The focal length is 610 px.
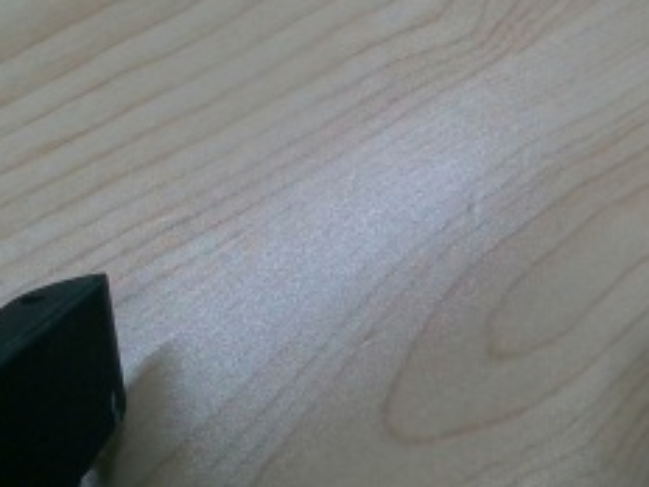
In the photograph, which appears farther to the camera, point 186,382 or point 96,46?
point 96,46

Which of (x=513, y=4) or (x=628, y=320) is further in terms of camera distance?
(x=513, y=4)

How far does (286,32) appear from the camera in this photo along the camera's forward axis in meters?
0.134

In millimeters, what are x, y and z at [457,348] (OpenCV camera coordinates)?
(22, 17, 98)

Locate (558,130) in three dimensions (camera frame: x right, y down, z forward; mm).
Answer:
(46, -22, 118)

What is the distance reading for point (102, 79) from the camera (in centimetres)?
12.9

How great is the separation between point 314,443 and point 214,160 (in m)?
0.056

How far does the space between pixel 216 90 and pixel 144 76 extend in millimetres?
16

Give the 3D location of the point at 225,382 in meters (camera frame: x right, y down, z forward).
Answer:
(-0.016, 0.022, 0.098)

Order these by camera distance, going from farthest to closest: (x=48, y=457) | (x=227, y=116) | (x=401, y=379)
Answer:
(x=227, y=116)
(x=401, y=379)
(x=48, y=457)

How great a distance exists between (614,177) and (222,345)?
7.8cm

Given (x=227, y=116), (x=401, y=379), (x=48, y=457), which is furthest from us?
(x=227, y=116)

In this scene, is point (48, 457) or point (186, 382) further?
point (186, 382)

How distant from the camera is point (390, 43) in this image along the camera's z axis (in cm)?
13.1

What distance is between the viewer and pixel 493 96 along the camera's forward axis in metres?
0.122

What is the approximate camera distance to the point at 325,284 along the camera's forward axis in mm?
105

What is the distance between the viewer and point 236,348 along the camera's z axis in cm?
10.0

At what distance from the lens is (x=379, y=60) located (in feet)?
0.422

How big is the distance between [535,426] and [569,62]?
0.252 ft

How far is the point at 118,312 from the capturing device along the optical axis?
105 mm

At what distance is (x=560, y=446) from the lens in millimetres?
90

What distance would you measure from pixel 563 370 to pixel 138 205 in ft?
0.263

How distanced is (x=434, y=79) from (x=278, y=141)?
0.035 metres
